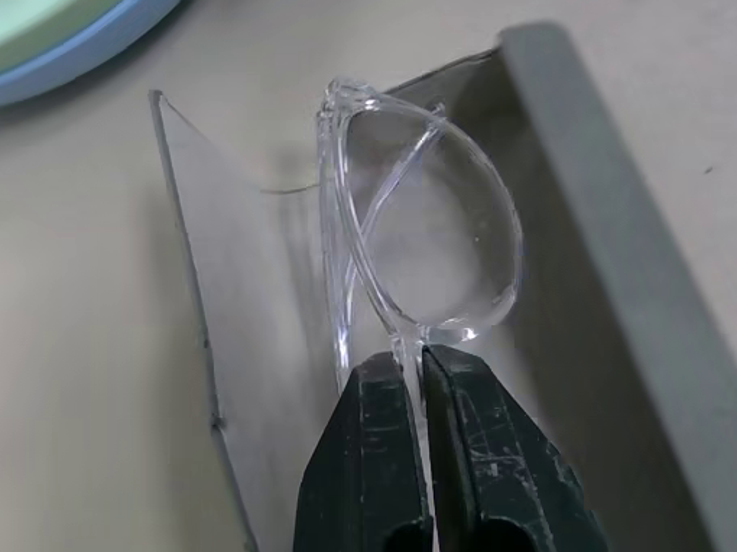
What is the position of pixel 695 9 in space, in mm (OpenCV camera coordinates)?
(80, -66, 143)

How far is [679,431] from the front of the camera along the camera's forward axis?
9.2cm

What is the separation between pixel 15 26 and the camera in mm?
164

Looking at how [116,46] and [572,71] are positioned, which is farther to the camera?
[116,46]

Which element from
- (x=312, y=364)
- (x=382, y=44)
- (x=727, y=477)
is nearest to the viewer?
(x=727, y=477)

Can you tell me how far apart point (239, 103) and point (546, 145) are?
84 millimetres

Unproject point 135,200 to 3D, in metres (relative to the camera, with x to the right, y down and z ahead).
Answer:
(-0.065, -0.021, 0.156)

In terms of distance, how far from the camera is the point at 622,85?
0.139 metres

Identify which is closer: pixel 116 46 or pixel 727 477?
pixel 727 477

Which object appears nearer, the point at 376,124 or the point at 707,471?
the point at 707,471

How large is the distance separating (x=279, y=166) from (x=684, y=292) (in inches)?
3.88

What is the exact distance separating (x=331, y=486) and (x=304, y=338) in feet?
0.204

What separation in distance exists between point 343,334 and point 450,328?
0.076ft

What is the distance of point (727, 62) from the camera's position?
0.453 feet

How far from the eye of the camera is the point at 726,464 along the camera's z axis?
0.090 metres

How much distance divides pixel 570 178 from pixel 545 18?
0.183 feet

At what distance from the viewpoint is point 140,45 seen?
170 mm

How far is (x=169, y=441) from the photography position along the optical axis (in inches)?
5.35

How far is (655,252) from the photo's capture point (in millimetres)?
108

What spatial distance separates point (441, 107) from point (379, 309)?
0.194 feet

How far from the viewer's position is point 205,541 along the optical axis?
12.8 cm

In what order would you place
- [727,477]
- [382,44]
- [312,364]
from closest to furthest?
[727,477]
[312,364]
[382,44]

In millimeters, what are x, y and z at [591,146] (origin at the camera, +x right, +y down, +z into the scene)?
(46, -27, 120)
